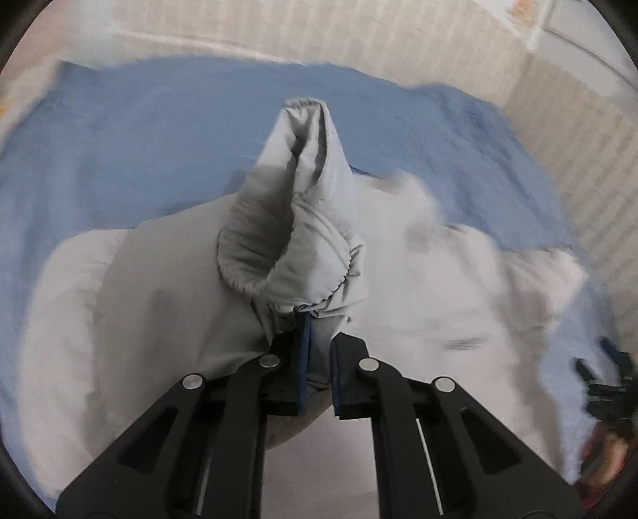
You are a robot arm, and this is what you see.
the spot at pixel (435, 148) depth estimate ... 51.7 cm.
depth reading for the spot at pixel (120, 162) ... 25.6 cm.
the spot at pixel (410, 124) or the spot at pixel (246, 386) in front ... The spot at pixel (246, 386).
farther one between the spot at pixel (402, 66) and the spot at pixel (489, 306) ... The spot at pixel (402, 66).
